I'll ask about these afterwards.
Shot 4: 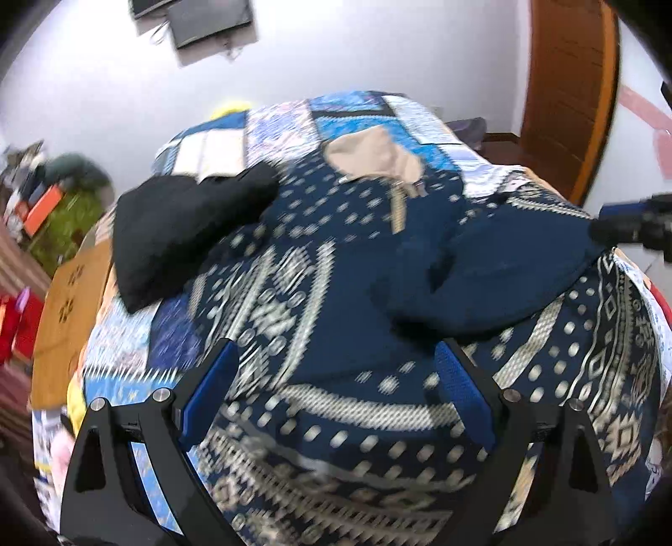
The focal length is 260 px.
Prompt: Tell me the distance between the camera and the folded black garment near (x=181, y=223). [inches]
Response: approx. 9.7 inches

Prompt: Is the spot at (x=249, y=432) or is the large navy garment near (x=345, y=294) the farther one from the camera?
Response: the large navy garment near (x=345, y=294)

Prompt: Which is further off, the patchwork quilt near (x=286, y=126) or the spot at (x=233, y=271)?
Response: the patchwork quilt near (x=286, y=126)

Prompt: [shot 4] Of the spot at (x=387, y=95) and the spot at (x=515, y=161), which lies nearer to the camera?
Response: the spot at (x=387, y=95)

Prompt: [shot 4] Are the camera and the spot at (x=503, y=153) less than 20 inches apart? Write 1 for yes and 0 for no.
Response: 0

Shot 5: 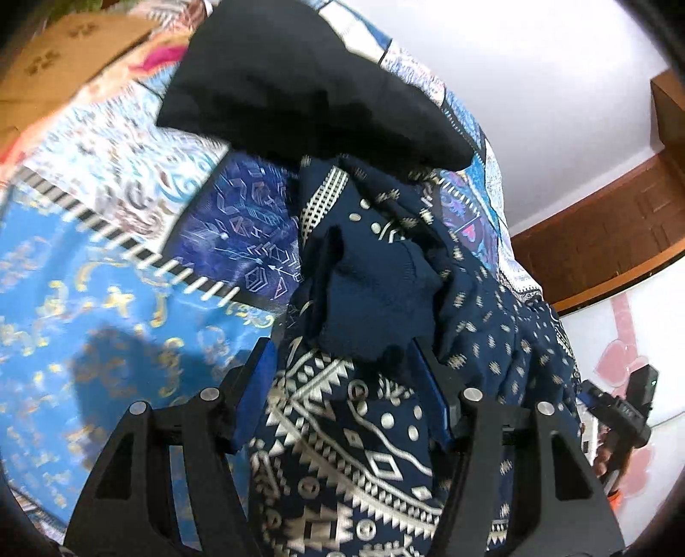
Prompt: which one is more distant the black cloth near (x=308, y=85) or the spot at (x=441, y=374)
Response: the black cloth near (x=308, y=85)

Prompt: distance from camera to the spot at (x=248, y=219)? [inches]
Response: approx. 6.3 inches

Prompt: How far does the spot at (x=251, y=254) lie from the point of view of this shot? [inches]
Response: approx. 6.0 inches

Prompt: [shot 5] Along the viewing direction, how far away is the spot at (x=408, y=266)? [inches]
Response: approx. 6.3 inches

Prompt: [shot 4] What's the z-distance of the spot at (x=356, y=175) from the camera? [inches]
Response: approx. 12.1 inches

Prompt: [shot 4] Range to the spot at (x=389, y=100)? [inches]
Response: approx. 24.6 inches

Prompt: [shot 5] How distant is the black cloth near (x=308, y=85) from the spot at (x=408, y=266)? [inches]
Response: approx. 5.2 inches

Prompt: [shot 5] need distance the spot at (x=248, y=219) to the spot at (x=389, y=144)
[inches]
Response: approx. 4.6 inches

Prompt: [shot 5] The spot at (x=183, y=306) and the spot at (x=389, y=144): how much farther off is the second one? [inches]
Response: approx. 2.5 inches

